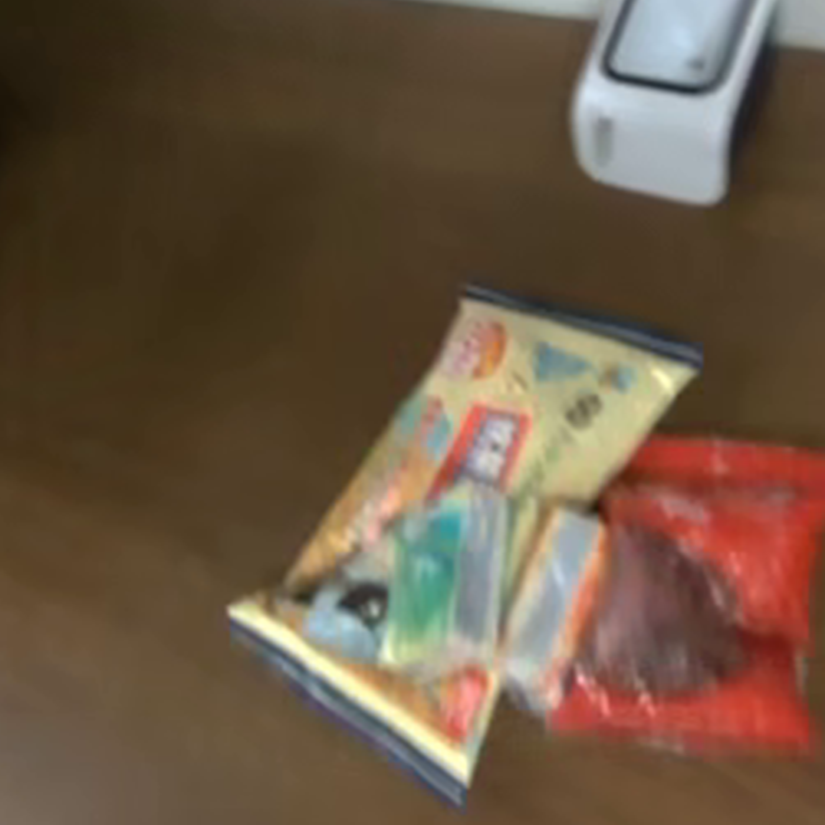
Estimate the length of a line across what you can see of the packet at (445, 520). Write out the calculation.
Physical size: about 21.3 cm
Endpoints: (338, 716), (559, 312)
Size in pixels = sqrt((559 - 338)^2 + (716 - 312)^2) = 460 px
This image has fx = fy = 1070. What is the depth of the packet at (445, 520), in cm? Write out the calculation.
Depth = focal length * physical size / size in pixels = 1070 * 21.3 / 460 = 49.5 cm
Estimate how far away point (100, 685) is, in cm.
50.8
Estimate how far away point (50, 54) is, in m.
0.836
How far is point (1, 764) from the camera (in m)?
0.495
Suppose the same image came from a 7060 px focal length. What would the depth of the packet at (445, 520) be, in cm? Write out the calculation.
Depth = focal length * physical size / size in pixels = 7060 * 21.3 / 460 = 326.9 cm
